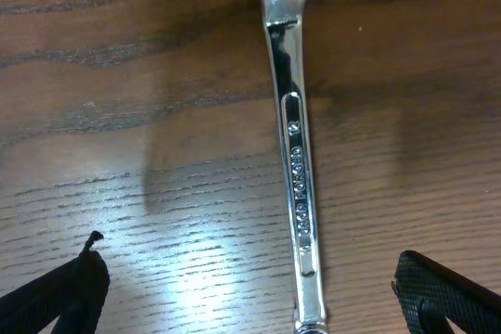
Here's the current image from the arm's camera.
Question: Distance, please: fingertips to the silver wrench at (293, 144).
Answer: Around 4.6 cm to the silver wrench at (293, 144).

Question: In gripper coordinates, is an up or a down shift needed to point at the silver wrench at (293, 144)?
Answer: The gripper should go up.

